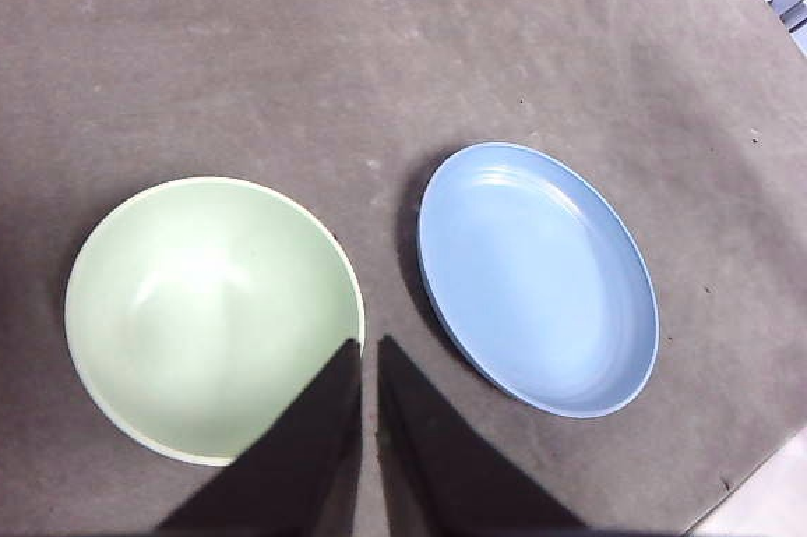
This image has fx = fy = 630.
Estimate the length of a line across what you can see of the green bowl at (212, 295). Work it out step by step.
Physical size ~ 13.8 cm
Opposite edges: (96, 403), (309, 213)
Size in pixels = sqrt((309 - 96)**2 + (403 - 213)**2) = 285 px
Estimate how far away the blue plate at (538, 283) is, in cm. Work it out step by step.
Physical size ~ 19.8 cm
Opposite edges: (453, 155), (621, 407)
Size in pixels = sqrt((621 - 453)**2 + (407 - 155)**2) = 303 px
Depth = focal length * physical size / size in pixels = 630 * 19.8 / 303 = 41.2 cm
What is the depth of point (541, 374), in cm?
41.5
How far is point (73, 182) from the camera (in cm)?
34.4
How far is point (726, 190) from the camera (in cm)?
63.7
